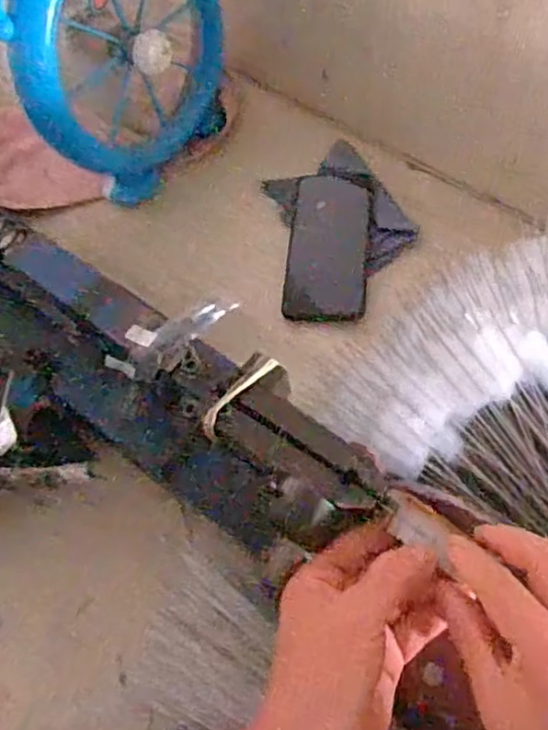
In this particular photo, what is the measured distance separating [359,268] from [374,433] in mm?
205

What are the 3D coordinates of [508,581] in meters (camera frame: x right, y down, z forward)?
(0.110, 0.099, 0.302)

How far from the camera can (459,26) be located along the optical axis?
536 millimetres

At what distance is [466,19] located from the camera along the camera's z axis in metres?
0.527

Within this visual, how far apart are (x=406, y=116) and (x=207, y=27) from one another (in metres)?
0.224

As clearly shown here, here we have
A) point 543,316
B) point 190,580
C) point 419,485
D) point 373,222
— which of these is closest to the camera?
point 543,316

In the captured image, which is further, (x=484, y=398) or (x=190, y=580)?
(x=190, y=580)

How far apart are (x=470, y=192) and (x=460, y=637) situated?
1.511 ft

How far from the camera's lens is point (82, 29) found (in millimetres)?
605

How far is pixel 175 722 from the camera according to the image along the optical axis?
18.28 inches

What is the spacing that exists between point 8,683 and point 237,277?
0.360 meters

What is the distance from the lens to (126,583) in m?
0.511

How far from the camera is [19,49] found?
525mm

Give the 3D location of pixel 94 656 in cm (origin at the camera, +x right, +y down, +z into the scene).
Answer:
(-11.9, 19.8, 49.7)

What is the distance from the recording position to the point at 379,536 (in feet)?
1.159

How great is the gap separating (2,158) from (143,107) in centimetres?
17.1

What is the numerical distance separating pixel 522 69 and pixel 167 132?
1.178 ft

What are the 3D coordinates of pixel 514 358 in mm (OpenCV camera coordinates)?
(158, -5, 411)

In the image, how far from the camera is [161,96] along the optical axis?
0.669m

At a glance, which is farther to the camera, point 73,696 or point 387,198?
point 387,198

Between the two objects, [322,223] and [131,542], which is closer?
[131,542]

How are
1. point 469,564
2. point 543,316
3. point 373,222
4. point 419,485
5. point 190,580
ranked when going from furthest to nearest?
point 373,222 → point 190,580 → point 419,485 → point 543,316 → point 469,564

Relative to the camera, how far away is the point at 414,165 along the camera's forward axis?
2.206ft
